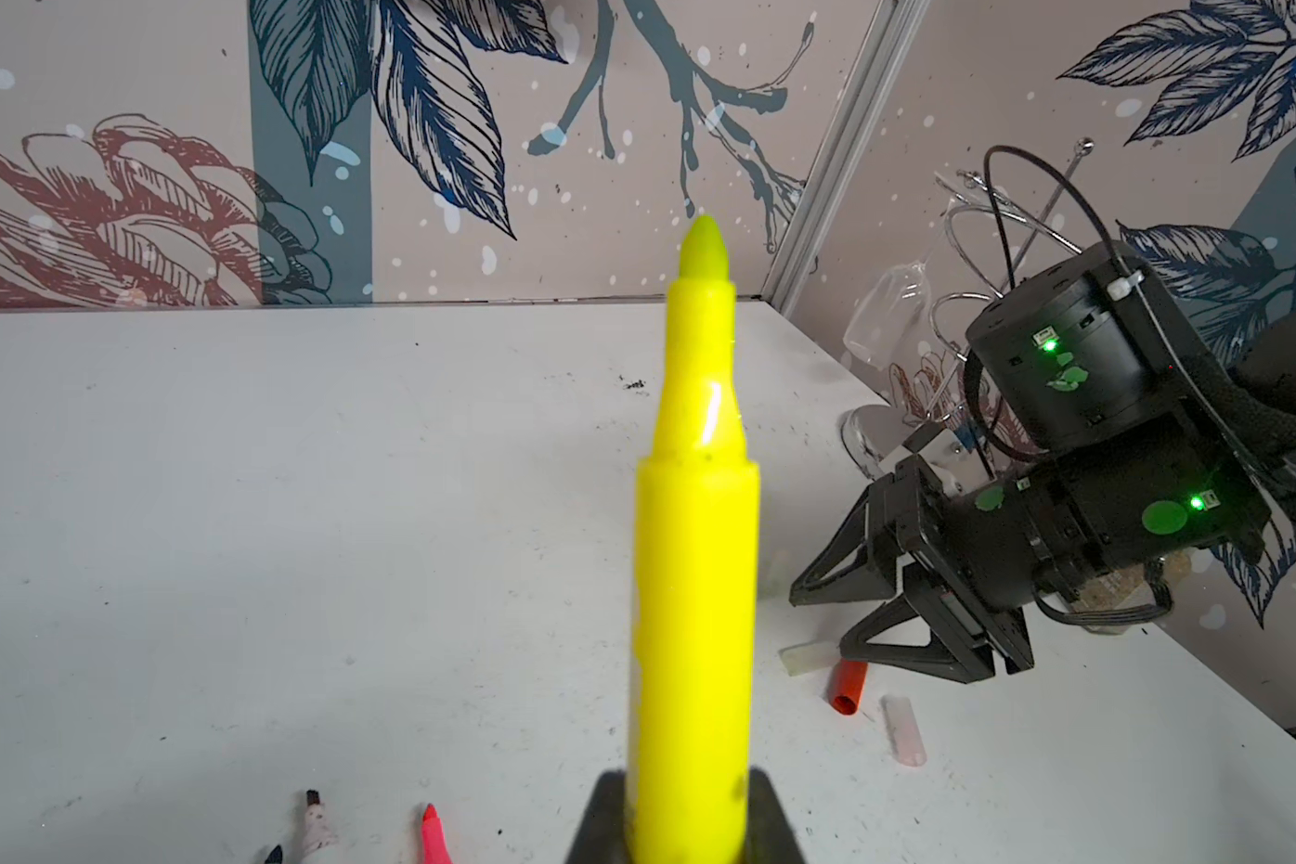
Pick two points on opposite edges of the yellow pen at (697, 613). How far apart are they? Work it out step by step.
True span ~ 1.3 cm
Endpoints: (634, 611), (753, 615)
Span in pixels = sqrt((753 - 634)**2 + (615 - 611)**2) = 119 px
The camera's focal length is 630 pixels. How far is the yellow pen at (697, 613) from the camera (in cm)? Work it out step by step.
Distance = focal length * true span / span in pixels = 630 * 1.3 / 119 = 6.9 cm
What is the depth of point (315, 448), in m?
0.404
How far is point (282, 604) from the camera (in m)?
0.319
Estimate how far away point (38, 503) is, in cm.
31.5
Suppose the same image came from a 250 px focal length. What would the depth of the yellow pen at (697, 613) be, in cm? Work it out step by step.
Distance = focal length * true span / span in pixels = 250 * 1.3 / 119 = 2.7 cm
